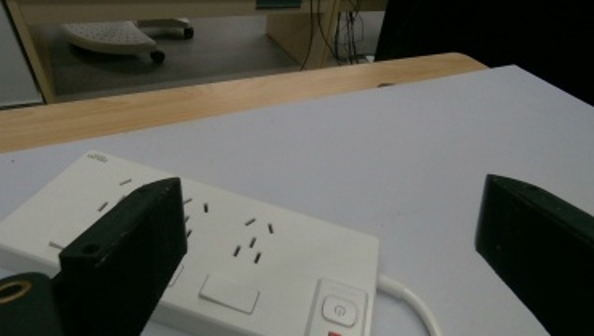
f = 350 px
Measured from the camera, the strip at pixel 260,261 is 20 cm away.
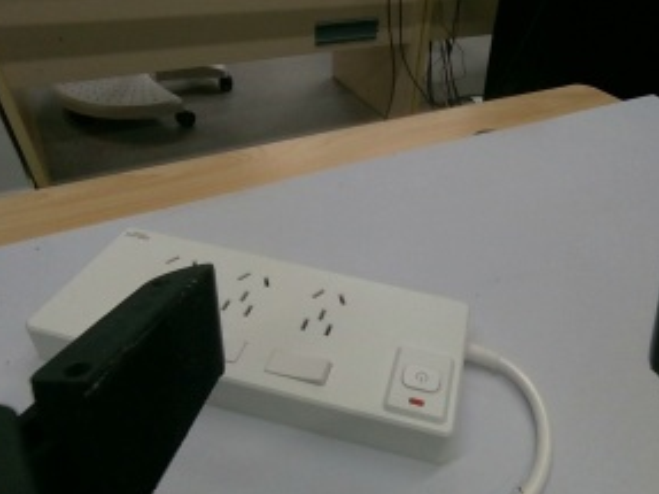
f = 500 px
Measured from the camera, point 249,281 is 28 cm away.
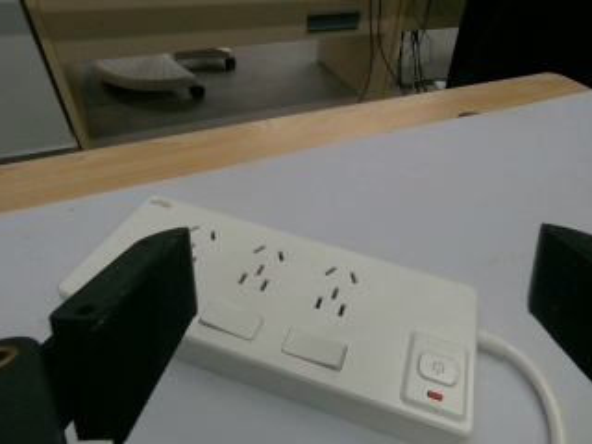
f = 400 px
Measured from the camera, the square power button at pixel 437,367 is 19 cm away.
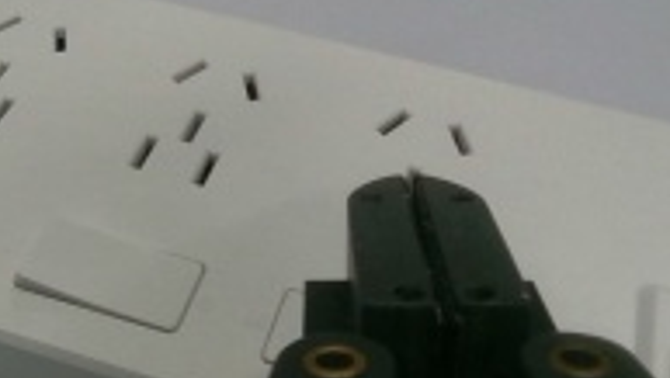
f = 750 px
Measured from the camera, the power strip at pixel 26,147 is 14 cm away.
